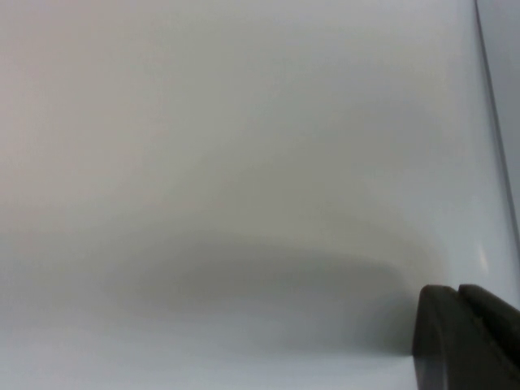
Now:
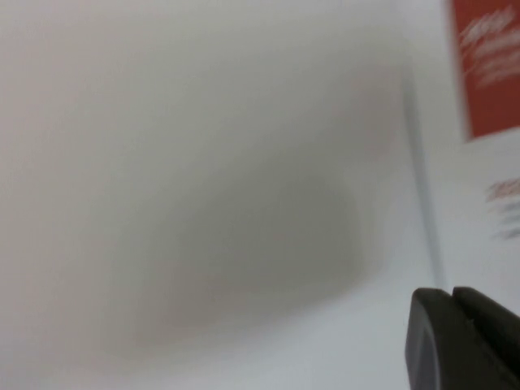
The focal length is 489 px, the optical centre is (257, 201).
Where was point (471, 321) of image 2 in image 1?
on the gripper
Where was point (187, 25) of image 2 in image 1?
out of view
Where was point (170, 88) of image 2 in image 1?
out of view
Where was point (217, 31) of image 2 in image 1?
out of view
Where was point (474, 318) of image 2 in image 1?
on the gripper
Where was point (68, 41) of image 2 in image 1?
out of view
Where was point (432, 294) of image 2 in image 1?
on the gripper
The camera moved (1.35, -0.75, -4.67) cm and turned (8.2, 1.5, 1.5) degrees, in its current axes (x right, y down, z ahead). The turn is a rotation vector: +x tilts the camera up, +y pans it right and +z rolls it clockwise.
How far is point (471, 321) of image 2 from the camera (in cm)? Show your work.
Match in image 1: it moves with the camera, so can't triangulate
Estimated depth ≈ 9.4 cm
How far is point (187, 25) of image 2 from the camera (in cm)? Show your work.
Match in image 1: out of view, so can't triangulate
Estimated depth ≈ 14.7 cm
